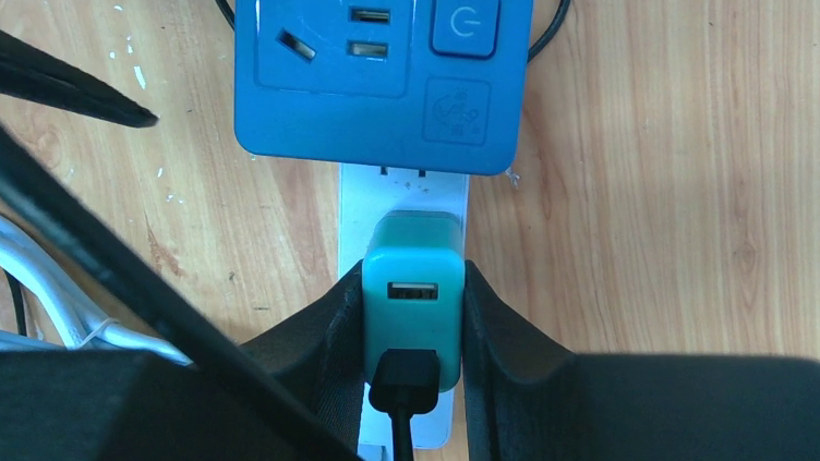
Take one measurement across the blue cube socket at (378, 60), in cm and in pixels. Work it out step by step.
Actual size ≈ 5.7 cm
Endpoints: (236, 58), (525, 63)
Apparent size = sqrt((525 - 236)^2 + (63 - 58)^2) = 289 px
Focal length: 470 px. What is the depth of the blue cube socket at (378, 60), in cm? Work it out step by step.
Depth = focal length * actual size / apparent size = 470 * 5.7 / 289 = 9.3 cm
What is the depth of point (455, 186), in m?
0.15
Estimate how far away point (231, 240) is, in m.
0.20
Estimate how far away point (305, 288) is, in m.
0.20
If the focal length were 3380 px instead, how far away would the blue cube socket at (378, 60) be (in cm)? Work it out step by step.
Depth = focal length * actual size / apparent size = 3380 * 5.7 / 289 = 66.7 cm
